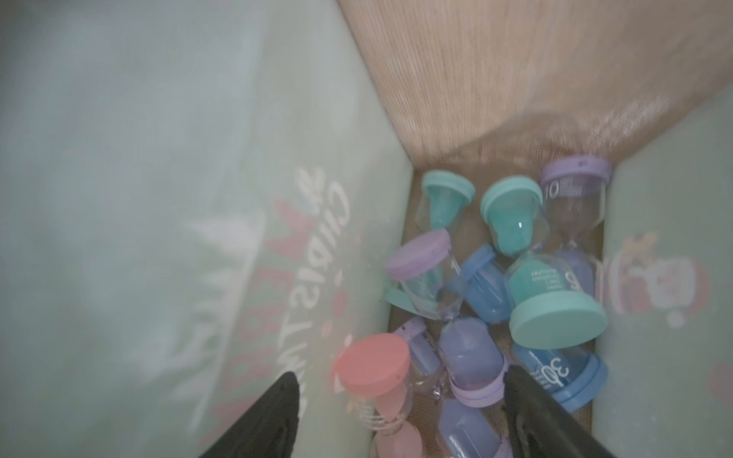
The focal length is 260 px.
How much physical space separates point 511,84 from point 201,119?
6.06 inches

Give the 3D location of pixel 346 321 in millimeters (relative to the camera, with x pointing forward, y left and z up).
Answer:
(157, 16, -50)

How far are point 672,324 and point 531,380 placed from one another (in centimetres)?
11.6

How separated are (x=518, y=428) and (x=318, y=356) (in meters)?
0.093

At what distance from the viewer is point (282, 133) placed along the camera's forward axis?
3.72 inches

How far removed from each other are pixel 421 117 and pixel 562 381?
178 mm

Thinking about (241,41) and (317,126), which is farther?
(317,126)

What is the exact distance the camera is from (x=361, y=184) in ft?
0.510

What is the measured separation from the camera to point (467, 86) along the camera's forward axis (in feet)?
0.495

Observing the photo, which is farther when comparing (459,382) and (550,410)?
(459,382)

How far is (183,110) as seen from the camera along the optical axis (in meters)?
0.062

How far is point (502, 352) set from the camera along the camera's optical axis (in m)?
0.166

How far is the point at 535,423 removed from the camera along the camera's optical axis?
0.070 meters

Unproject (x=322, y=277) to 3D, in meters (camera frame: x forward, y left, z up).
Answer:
(0.134, 0.026, -0.021)

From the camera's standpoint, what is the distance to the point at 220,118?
70 mm

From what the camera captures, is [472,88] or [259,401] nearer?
[259,401]

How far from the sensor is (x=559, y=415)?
0.067 metres

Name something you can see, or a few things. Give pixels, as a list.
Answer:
- bag (511,213)
